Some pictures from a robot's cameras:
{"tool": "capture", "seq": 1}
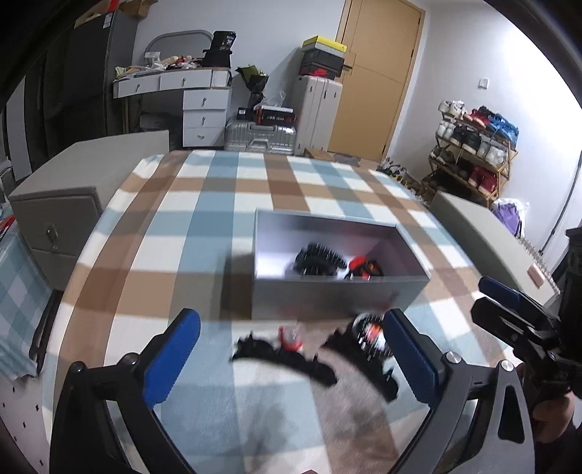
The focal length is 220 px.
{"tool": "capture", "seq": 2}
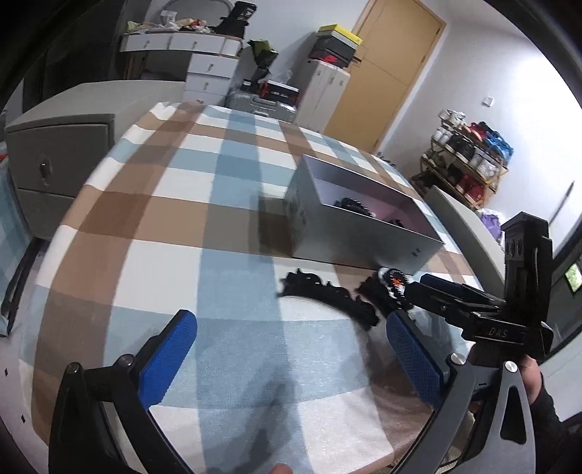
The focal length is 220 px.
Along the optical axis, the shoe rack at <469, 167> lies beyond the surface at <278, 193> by 83 cm.
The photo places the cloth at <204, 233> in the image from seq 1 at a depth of 29 cm.
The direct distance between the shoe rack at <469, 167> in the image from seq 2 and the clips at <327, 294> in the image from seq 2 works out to 163 cm.
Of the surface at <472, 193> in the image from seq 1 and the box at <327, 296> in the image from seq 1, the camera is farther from the surface at <472, 193> in the image from seq 1.
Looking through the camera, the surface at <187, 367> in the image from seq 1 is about 16 cm away.
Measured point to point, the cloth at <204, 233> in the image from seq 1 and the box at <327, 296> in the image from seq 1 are 19 cm apart.
